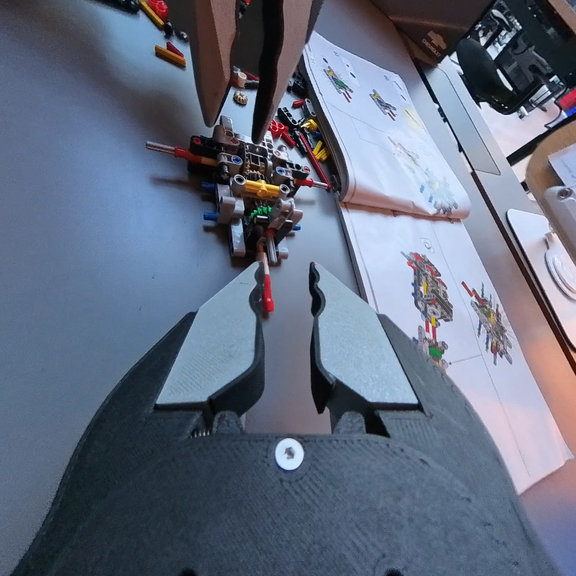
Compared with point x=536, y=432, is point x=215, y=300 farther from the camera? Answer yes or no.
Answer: no
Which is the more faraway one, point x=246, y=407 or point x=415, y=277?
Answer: point x=415, y=277
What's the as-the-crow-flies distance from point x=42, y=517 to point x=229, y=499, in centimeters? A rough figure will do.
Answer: ~11 cm
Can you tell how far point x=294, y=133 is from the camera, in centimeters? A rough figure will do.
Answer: ~23 cm
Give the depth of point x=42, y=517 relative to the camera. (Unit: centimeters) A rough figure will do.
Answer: ~9 cm
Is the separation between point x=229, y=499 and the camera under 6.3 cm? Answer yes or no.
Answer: yes
